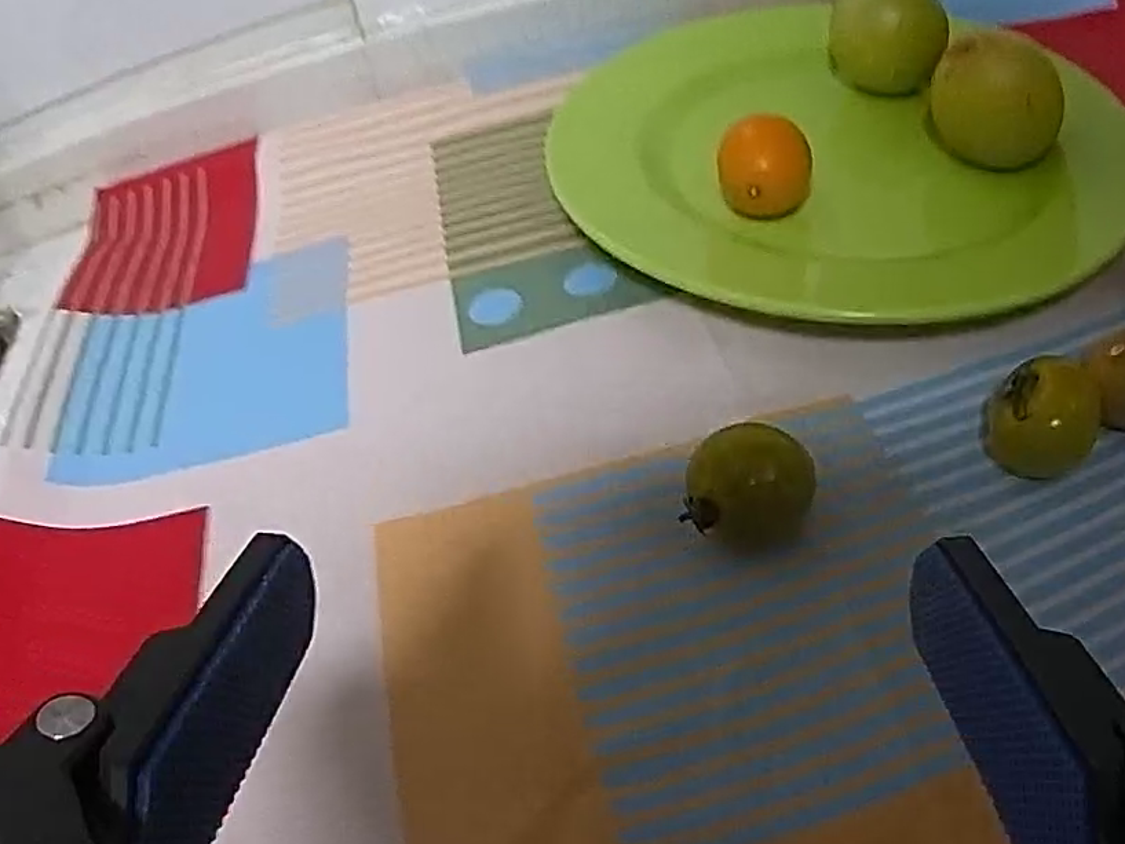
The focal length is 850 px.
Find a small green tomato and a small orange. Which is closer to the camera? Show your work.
Small green tomato: pixel (751, 486), depth ~ 17.4 cm
Small orange: pixel (762, 165), depth ~ 25.8 cm
Depths: 17.4 < 25.8
Closer to the camera: small green tomato
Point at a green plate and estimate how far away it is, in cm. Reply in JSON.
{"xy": [1076, 236], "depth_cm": 22.9}
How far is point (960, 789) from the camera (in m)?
0.133
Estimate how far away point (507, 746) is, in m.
0.155
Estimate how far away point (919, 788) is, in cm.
13.6
